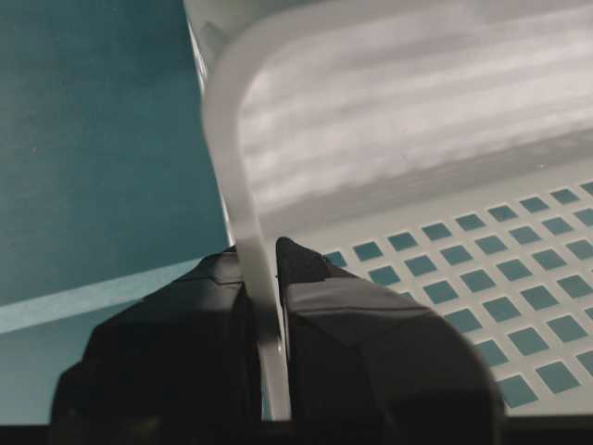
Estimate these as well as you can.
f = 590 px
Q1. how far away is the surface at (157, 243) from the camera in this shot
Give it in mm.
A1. 248 mm.

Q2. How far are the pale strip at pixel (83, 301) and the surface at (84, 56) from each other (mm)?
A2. 102 mm.

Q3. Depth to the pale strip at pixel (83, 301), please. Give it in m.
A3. 0.249 m.

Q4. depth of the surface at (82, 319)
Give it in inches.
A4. 9.9 in.

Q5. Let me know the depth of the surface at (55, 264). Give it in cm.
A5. 23.7 cm.

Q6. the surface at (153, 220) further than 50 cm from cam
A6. No.

